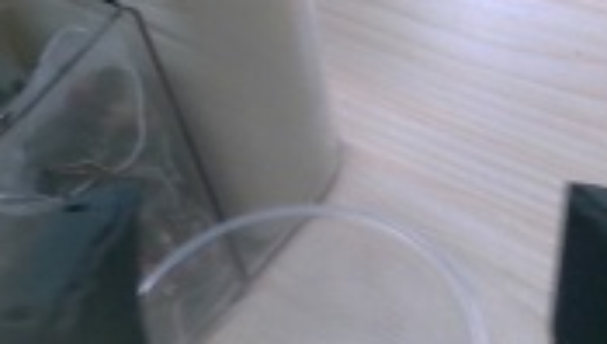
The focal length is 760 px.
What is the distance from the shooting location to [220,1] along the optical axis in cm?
19.6

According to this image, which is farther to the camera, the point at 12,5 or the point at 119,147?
the point at 12,5

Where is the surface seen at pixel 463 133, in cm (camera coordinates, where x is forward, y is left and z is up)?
(28.8, -6.0, 1.4)

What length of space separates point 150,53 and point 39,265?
0.360ft

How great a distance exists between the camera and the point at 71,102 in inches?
6.86

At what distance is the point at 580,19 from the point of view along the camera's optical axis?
31.8cm

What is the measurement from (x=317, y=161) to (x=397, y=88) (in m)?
0.065

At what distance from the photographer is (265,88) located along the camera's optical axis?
0.227m

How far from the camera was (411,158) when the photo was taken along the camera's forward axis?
11.22 inches

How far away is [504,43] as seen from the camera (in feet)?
1.042

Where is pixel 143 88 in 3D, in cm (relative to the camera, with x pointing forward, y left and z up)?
(18.6, 4.0, 2.1)

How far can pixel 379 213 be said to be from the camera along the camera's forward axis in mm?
270

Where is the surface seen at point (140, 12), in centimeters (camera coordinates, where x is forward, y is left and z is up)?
(17.8, 3.9, 3.8)

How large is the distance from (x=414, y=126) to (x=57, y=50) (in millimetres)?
146

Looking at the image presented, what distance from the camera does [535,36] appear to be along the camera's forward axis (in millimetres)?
317

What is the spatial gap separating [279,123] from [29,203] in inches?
3.38

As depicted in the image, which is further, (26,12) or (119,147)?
(26,12)

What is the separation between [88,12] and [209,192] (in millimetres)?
62

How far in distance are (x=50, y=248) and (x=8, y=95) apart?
7.04 inches

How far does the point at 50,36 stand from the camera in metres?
0.220
